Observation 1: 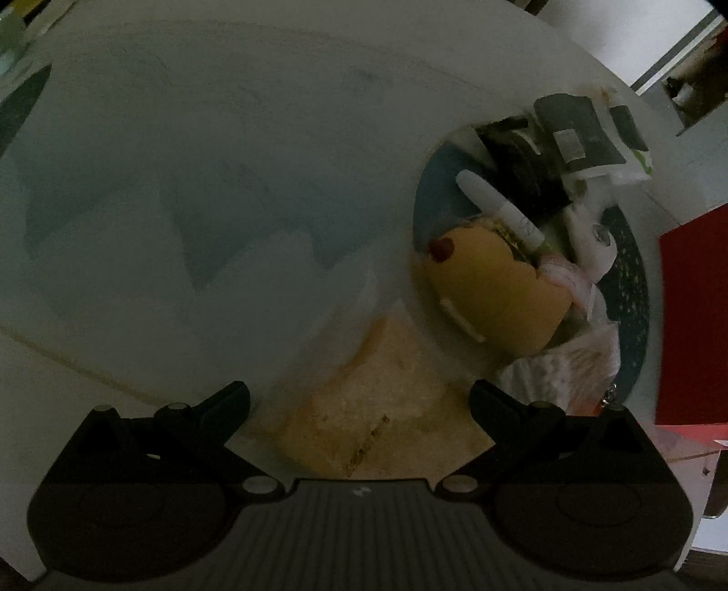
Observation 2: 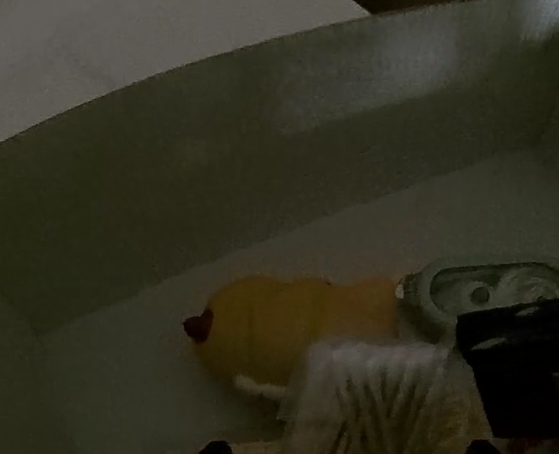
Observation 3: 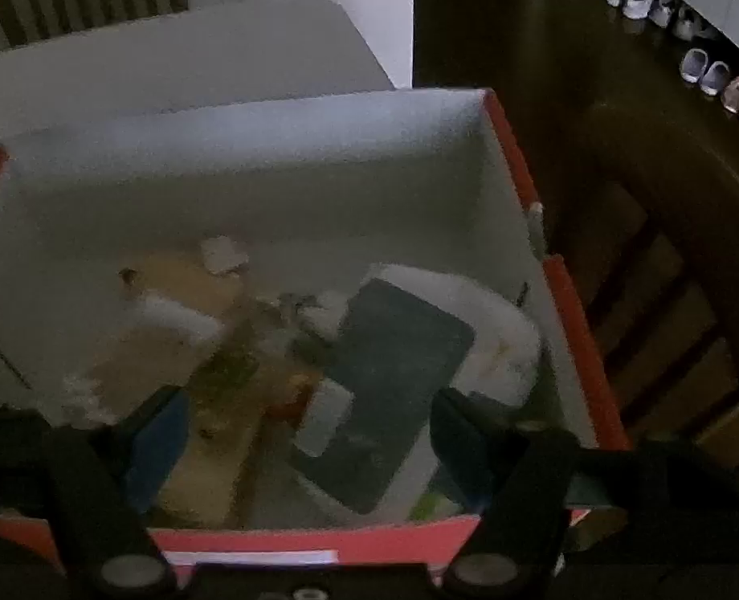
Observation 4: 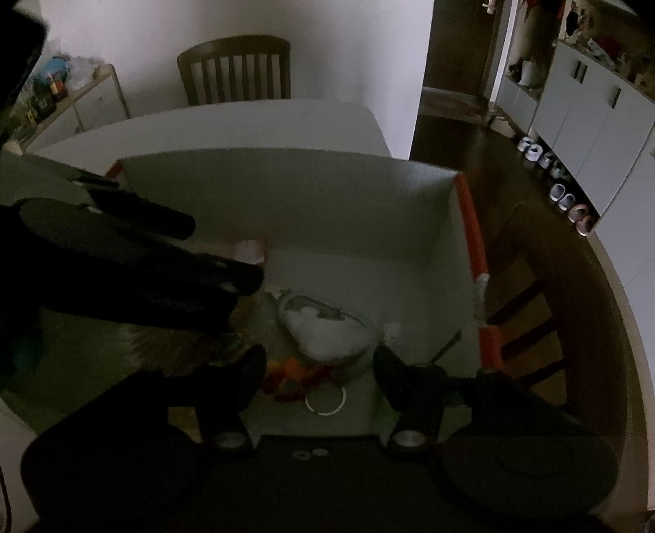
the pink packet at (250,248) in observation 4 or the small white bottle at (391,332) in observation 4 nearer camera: the small white bottle
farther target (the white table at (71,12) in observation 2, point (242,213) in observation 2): the white table at (71,12) in observation 2
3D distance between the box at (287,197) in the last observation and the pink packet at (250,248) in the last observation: 0.058 meters
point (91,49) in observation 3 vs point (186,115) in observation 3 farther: point (91,49) in observation 3
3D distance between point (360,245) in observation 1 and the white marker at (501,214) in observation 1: 0.078 meters
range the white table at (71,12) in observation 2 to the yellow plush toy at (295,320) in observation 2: 0.312 meters
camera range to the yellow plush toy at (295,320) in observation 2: 0.202 meters
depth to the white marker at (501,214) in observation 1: 0.172 meters
